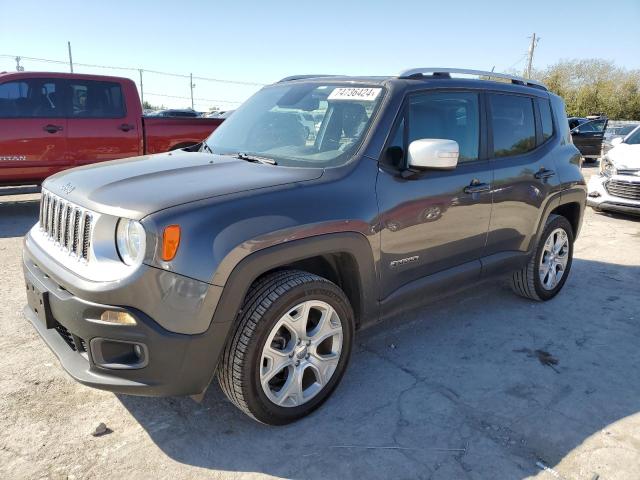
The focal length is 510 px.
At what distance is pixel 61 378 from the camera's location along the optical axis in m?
3.10

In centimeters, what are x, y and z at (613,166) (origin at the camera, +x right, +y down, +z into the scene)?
(483, -121, 841)

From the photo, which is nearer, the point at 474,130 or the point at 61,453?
the point at 61,453

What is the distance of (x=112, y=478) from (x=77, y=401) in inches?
28.9

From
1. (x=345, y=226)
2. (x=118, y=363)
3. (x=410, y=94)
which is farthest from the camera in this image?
(x=410, y=94)

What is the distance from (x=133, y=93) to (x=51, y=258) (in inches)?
246

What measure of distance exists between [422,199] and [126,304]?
182 centimetres

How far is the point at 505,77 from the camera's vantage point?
4.14m

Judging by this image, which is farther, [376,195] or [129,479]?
[376,195]

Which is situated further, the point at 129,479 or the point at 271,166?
the point at 271,166

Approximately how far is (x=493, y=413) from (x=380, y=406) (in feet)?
2.08

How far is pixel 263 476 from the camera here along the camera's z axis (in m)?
2.37

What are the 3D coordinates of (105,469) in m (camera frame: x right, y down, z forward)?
(-0.99, 1.06, 2.37)

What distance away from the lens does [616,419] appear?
2.86 metres

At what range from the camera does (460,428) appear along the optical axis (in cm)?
273

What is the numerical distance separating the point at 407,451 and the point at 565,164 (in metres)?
3.12

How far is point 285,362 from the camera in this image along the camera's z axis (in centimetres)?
267

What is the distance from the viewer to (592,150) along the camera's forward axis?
1808 cm

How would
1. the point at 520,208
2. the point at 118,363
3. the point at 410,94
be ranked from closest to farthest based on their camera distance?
the point at 118,363
the point at 410,94
the point at 520,208

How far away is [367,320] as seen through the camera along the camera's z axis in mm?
3064

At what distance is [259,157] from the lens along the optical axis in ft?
10.4

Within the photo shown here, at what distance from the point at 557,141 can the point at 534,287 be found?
1294mm

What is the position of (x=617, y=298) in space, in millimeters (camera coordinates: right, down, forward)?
(2774, 545, 4766)
